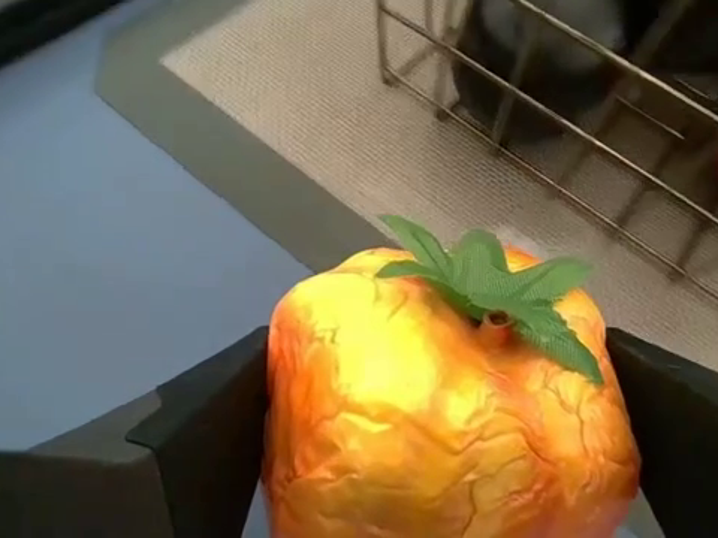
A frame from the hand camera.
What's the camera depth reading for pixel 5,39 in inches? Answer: Maybe 6.3 in.
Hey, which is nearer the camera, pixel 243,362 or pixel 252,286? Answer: Looks like pixel 243,362.
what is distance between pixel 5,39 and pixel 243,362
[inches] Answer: About 5.7 in apart.
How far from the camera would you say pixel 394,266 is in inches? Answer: That's 3.6 in.
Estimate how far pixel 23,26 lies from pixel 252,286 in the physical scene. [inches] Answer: Roughly 4.6 in.
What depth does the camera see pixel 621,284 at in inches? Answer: Estimated at 5.8 in.
